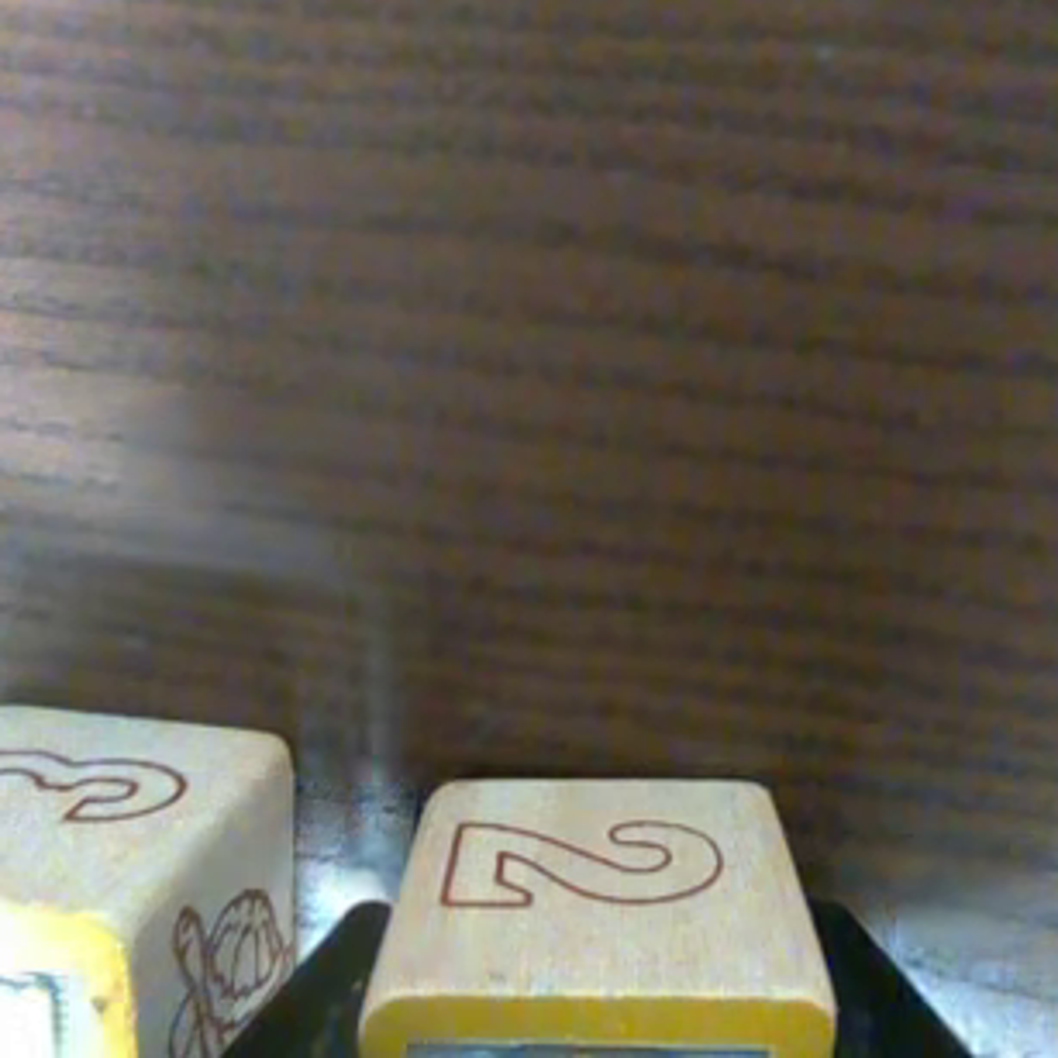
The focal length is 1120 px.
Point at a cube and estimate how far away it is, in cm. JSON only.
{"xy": [601, 990], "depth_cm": 7.1}
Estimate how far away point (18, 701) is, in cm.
10.2
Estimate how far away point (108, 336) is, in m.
0.091
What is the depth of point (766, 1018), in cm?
7.1
